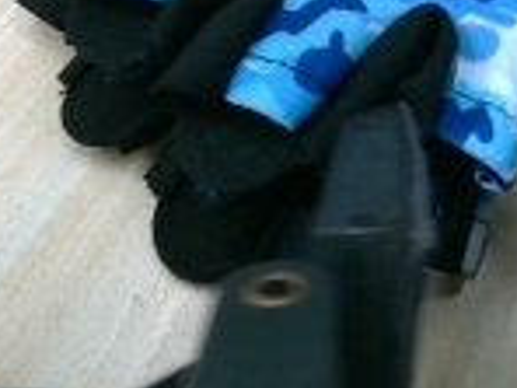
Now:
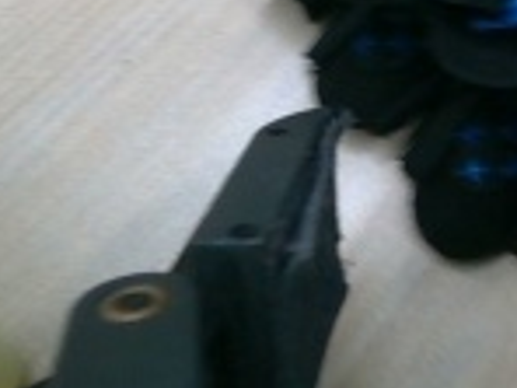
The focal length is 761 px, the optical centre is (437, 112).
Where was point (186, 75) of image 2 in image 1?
out of view
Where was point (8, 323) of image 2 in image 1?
out of view
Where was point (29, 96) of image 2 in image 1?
out of view
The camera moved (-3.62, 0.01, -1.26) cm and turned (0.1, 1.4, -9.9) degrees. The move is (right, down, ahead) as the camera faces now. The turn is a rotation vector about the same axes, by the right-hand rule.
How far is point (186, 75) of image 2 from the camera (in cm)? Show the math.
Match in image 1: out of view, so can't triangulate
Depth by eye ≈ 13.6 cm
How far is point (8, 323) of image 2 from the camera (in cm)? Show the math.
Match in image 1: out of view, so can't triangulate
Depth by eye ≈ 11.4 cm
